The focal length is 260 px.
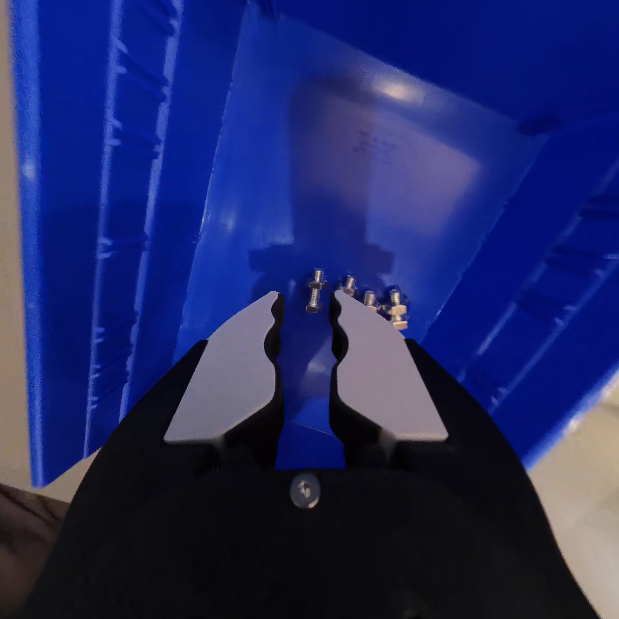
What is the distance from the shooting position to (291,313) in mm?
202

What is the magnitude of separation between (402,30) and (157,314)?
0.204m

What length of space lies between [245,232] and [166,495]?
0.161m

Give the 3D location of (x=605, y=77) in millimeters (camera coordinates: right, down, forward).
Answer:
(120, -94, 105)

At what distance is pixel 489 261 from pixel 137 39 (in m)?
0.201

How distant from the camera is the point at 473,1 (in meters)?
0.097

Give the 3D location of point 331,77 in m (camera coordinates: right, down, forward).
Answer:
(0.013, -0.132, 0.148)

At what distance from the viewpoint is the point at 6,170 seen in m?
0.179

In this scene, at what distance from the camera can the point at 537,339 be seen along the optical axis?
0.396 ft

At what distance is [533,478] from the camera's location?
248mm

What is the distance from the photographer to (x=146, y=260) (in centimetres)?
14.4

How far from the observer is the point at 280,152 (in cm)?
16.3

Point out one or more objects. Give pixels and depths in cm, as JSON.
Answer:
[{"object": "blue bin", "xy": [435, 174], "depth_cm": 16.2}]

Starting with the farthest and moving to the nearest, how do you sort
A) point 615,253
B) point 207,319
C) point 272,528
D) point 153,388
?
point 207,319
point 615,253
point 153,388
point 272,528

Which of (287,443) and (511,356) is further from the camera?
(287,443)

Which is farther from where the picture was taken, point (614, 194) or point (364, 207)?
point (364, 207)

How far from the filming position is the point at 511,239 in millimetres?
153

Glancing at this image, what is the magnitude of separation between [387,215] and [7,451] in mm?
450
